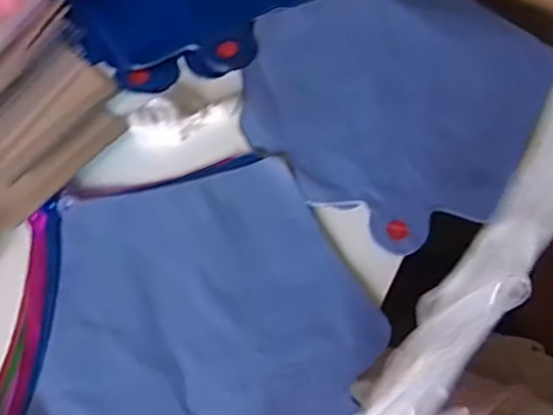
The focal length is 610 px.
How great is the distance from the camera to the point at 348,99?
489 mm

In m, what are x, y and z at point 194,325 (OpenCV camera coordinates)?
(-0.056, 0.082, 0.420)

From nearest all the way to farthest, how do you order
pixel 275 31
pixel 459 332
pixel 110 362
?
pixel 459 332 < pixel 110 362 < pixel 275 31

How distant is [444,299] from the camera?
0.29m

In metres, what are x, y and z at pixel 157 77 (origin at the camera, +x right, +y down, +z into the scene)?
(-0.094, -0.103, 0.503)

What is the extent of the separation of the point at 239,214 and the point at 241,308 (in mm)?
69

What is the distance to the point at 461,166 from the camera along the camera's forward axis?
0.46 meters

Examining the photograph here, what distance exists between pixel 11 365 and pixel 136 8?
0.31 meters

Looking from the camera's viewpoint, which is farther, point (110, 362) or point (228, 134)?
point (228, 134)

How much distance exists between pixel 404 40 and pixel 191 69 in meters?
0.18

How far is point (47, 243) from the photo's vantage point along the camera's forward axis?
45.0cm

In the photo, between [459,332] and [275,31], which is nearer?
[459,332]

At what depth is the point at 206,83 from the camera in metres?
0.49

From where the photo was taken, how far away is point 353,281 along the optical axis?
1.401ft

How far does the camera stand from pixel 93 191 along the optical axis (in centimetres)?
46.0

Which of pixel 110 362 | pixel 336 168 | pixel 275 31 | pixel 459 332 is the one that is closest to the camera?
pixel 459 332

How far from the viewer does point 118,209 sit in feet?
1.49

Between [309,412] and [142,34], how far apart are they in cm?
33.3

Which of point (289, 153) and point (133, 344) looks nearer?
point (133, 344)

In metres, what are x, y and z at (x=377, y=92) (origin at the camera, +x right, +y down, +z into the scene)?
(0.082, -0.091, 0.492)

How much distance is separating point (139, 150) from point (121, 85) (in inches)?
2.67

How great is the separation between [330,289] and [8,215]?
9.60 inches

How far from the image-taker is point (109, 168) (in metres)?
0.46
